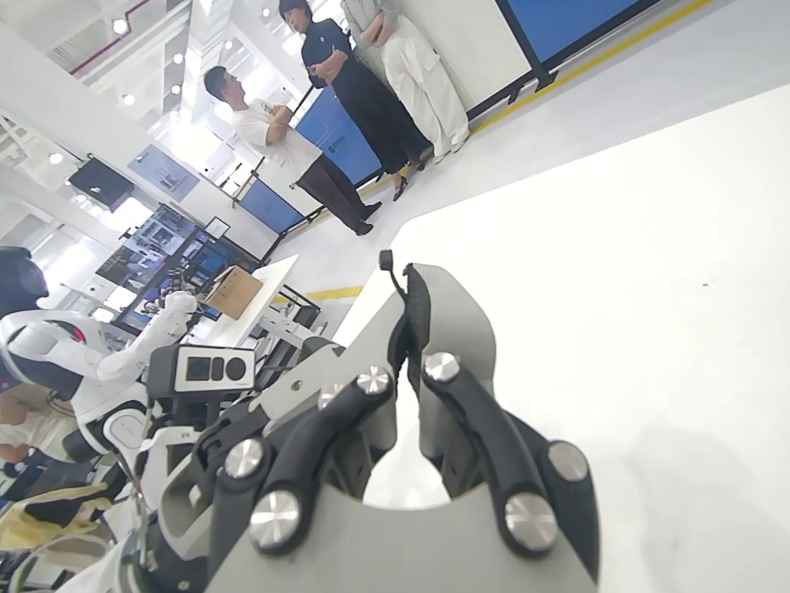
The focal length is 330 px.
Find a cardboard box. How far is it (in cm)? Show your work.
Pixel: (235, 288)
Edges: (218, 310), (246, 272)
Apparent span = sqrt((246 - 218)^2 + (310 - 272)^2) = 47 px
Actual span ≈ 22.4 cm
Depth = focal length * actual span / apparent span = 330 * 22.4 / 47 = 157.3 cm
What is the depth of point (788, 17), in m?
1.204
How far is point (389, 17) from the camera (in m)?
2.063
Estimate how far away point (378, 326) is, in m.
0.111
